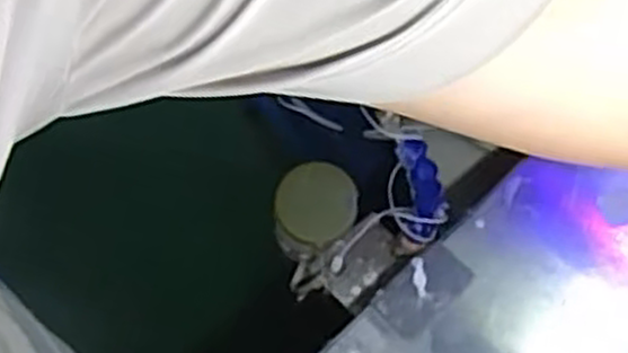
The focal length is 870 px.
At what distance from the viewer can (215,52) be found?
9.57 inches

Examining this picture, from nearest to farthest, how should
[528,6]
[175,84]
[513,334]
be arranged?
1. [528,6]
2. [175,84]
3. [513,334]

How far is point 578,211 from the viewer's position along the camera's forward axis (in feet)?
2.71

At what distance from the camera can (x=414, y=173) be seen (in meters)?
0.71

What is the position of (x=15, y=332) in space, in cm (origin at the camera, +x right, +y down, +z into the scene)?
(-20.5, 10.7, 58.1)

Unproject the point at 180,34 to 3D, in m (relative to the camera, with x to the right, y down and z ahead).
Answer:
(-0.037, -0.039, 0.239)

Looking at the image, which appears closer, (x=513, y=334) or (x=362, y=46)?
(x=362, y=46)

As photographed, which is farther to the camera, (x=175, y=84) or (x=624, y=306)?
(x=624, y=306)

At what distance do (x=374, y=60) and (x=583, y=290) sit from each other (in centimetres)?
60.2

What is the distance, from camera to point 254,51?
9.47 inches

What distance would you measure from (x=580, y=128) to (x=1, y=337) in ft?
1.43

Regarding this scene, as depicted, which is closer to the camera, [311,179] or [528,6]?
[528,6]

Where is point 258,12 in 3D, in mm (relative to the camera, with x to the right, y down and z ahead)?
(-15, -43, 234)

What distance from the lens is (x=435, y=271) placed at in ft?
2.55

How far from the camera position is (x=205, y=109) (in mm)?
1695

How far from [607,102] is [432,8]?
64mm

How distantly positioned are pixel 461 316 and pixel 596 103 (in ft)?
1.72

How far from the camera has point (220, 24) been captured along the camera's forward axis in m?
0.24

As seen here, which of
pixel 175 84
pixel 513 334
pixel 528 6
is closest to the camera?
pixel 528 6

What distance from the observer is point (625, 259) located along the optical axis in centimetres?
80.6

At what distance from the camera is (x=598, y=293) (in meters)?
0.79

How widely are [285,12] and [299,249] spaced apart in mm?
641

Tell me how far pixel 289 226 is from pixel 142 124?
1.00m
